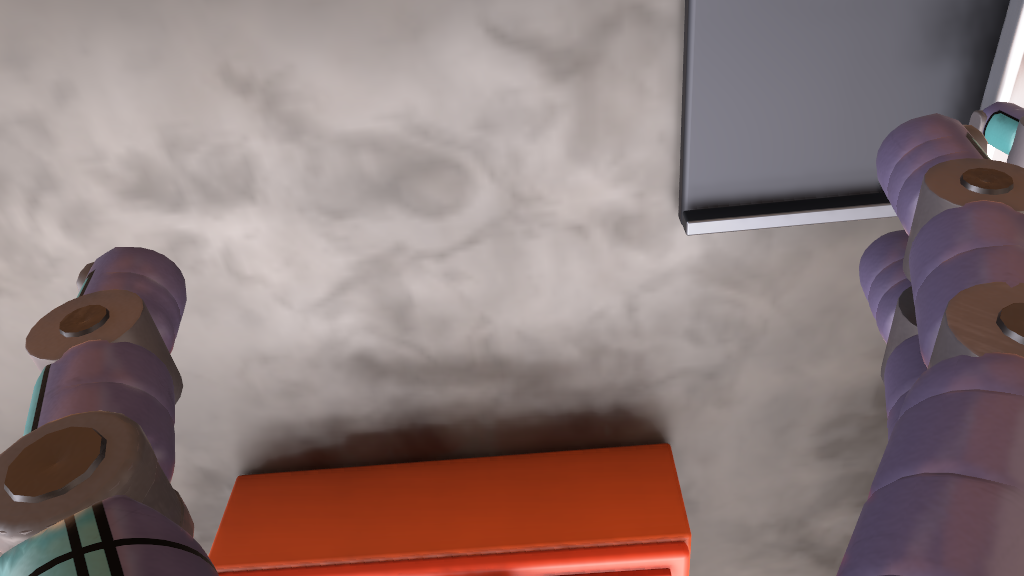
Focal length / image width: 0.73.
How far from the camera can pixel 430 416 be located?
329 mm

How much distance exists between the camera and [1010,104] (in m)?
0.204

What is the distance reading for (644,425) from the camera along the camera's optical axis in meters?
0.333

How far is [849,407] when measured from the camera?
327 mm

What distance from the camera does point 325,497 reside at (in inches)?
13.12

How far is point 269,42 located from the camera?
23.2 centimetres

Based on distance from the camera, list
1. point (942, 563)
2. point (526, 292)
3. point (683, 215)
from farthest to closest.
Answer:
1. point (526, 292)
2. point (683, 215)
3. point (942, 563)

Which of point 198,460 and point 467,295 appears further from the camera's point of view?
point 198,460

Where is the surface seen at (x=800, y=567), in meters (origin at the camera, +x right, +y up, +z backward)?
(0.152, -0.147, -0.397)

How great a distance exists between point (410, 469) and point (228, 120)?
0.566 ft

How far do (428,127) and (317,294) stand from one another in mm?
83

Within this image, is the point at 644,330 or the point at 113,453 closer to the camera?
the point at 113,453

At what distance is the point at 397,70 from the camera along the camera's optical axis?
23.7 centimetres

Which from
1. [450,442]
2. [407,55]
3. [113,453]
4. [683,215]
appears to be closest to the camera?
[113,453]

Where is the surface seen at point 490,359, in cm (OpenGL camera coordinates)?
(-0.9, -2.9, -30.9)

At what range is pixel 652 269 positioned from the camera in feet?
0.929

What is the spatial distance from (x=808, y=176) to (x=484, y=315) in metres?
0.128

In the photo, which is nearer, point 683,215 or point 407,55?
point 407,55

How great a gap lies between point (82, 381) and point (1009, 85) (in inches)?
9.41

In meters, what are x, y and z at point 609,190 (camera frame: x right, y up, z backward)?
(0.034, 0.034, -0.263)

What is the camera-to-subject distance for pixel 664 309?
29.5 cm

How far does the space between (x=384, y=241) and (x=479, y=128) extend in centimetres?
5.7

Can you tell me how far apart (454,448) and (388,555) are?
0.182 ft
